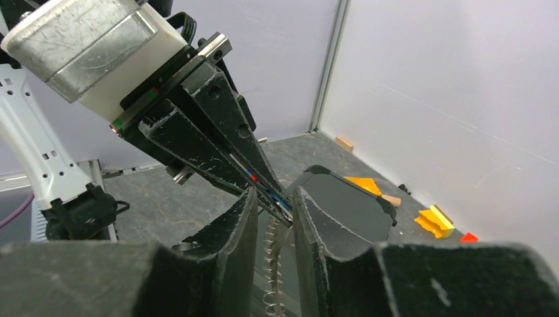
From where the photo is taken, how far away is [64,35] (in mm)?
91

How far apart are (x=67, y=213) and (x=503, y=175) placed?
83.3 centimetres

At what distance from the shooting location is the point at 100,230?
0.439m

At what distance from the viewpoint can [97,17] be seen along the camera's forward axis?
9.3 centimetres

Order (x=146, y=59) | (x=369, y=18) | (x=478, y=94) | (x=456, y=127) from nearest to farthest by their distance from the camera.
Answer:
(x=146, y=59) → (x=478, y=94) → (x=456, y=127) → (x=369, y=18)

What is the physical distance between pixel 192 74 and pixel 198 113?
23mm

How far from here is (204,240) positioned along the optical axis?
0.079 meters

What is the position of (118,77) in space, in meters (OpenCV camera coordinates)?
(-0.074, -0.038, 0.131)

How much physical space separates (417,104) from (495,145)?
207mm

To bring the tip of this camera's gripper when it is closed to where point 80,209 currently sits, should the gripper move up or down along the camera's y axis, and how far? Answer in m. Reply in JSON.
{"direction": "down", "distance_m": 0.055}

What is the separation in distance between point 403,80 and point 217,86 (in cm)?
75.0

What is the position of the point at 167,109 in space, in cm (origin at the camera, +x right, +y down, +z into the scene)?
(-5.6, -2.5, 14.2)

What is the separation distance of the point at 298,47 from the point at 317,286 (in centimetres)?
90.4

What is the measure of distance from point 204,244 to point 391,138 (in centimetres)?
85.4

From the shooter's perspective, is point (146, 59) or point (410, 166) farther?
point (410, 166)

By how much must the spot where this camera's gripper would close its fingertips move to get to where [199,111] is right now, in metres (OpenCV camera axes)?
(-0.043, -0.044, 0.011)

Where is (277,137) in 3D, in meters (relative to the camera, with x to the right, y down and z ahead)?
(-0.003, -0.082, 1.044)

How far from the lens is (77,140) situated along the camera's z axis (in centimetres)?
67.5

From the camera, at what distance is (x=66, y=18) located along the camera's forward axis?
9.1 centimetres

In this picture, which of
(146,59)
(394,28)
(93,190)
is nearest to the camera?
(146,59)

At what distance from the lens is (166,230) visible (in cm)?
57.3

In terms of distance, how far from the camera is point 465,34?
0.634m

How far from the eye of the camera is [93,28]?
9.4 centimetres

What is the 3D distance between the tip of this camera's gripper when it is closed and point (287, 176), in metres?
0.640

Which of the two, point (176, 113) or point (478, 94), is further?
point (478, 94)

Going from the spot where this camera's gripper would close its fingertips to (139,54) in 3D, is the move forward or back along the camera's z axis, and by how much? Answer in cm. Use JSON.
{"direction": "back", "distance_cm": 2.0}

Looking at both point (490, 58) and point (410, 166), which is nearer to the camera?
point (490, 58)
